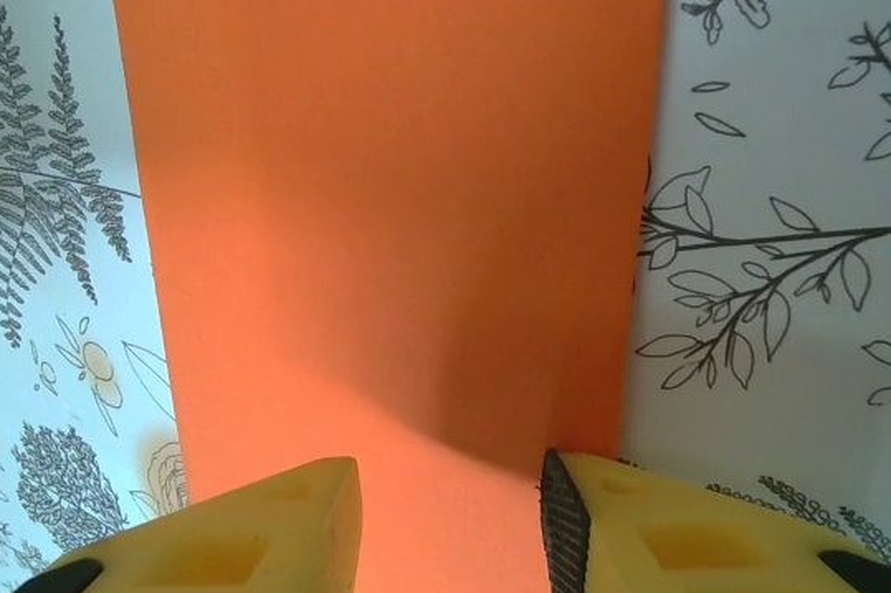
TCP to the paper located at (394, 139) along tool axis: 23 mm
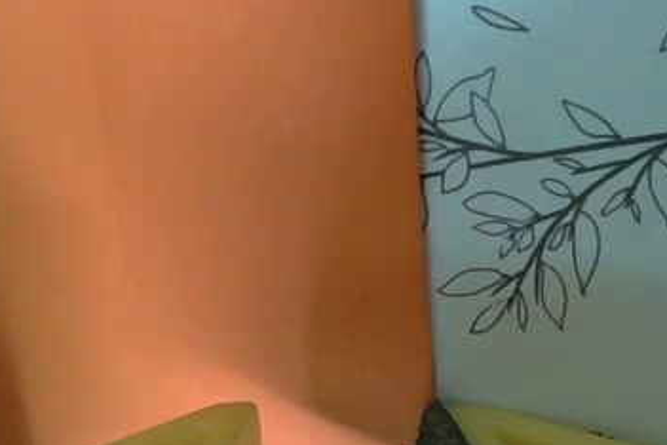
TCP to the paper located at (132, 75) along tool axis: 23 mm
